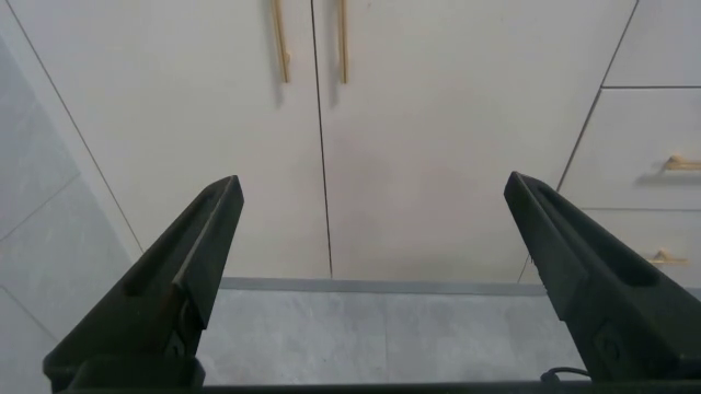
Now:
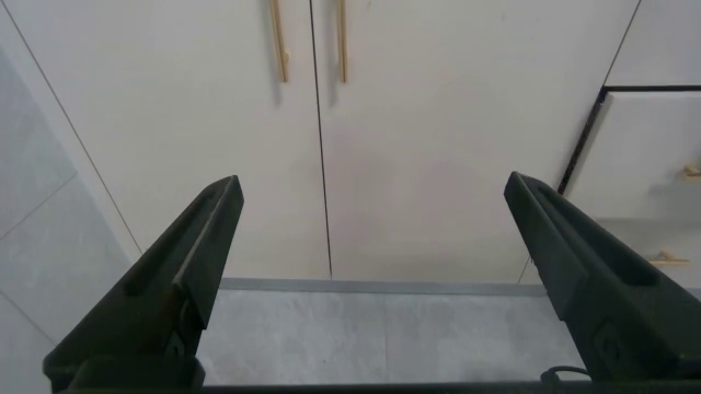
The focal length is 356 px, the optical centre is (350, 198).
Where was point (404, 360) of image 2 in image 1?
[404, 360]
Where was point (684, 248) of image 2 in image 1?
[682, 248]
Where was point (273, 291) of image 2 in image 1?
[274, 291]
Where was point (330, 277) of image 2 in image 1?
[330, 277]
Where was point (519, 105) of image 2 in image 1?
[518, 106]
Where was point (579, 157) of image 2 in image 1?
[578, 157]
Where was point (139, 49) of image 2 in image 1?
[142, 51]
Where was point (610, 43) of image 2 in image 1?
[608, 44]
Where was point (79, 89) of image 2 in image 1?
[82, 90]
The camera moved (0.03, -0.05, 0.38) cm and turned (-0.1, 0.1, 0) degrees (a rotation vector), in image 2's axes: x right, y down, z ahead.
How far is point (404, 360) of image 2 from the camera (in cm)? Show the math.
Match in image 1: (404, 360)
Lens distortion: small
Corrected for the turn = (404, 360) rotated by (0.1, -0.1, 0) degrees = (403, 359)
Disparity in x = 403 − 404 = -1 px, too small to triangulate
Depth ≈ 70.6 cm
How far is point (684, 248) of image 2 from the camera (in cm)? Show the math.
Match in image 1: (682, 248)
Lens distortion: small
Corrected for the turn = (682, 248) rotated by (0.1, -0.1, 0) degrees = (681, 247)
Disparity in x = 681 − 684 = -3 px, too small to triangulate
Depth ≈ 65.2 cm
